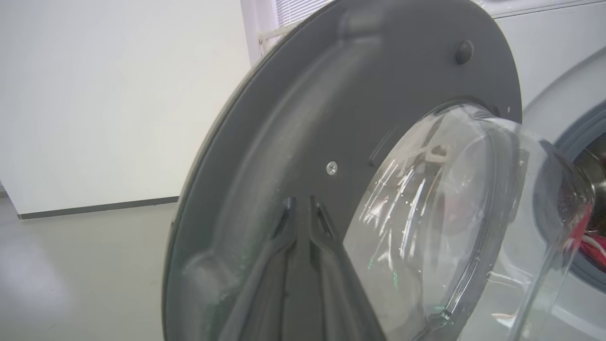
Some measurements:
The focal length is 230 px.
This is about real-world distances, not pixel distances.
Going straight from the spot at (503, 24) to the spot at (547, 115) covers 14.3 cm.
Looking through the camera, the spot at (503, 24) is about 30.5 cm away.
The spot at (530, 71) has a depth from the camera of 29.8 cm.
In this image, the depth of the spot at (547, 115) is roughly 30.9 cm.
